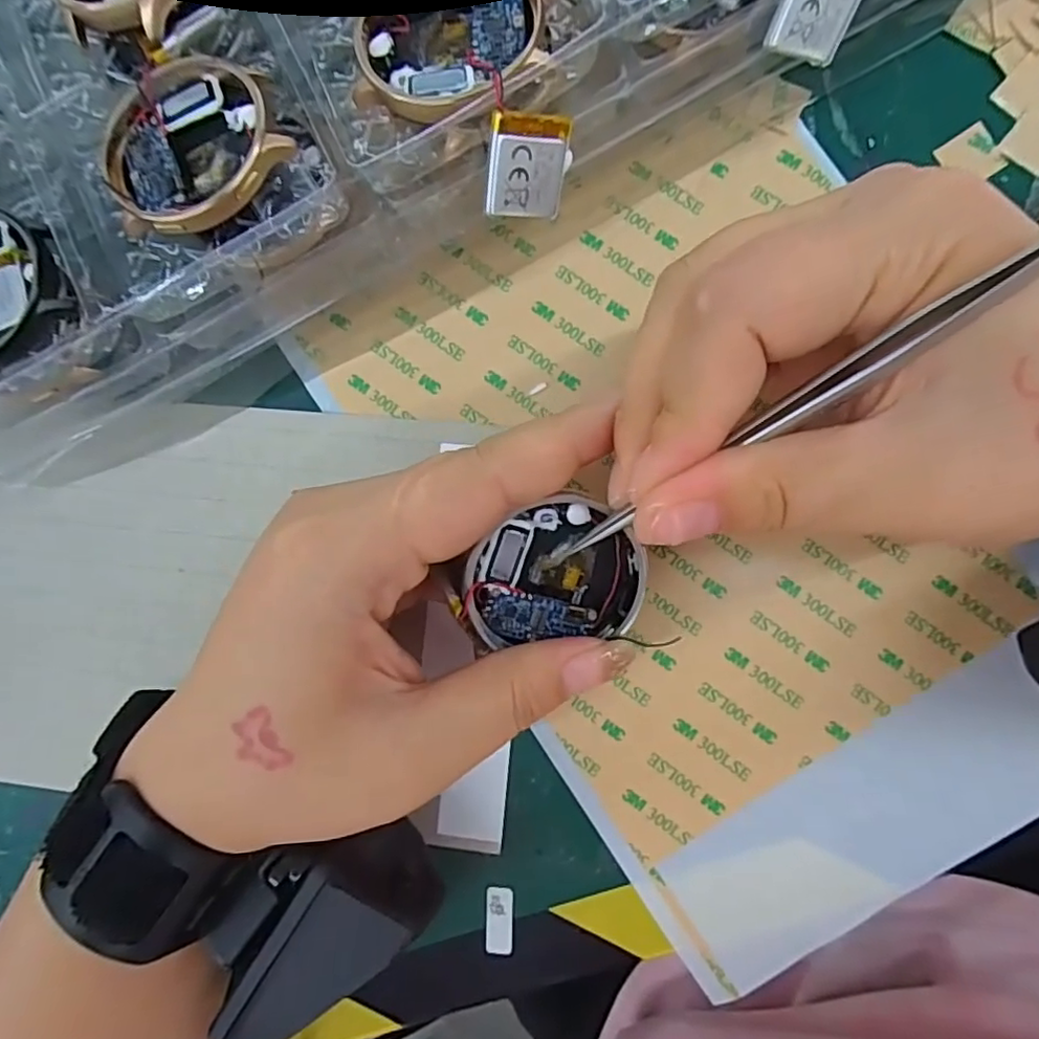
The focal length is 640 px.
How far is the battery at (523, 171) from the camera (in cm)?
15.2
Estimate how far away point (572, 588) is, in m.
0.15
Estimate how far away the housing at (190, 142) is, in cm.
16.3
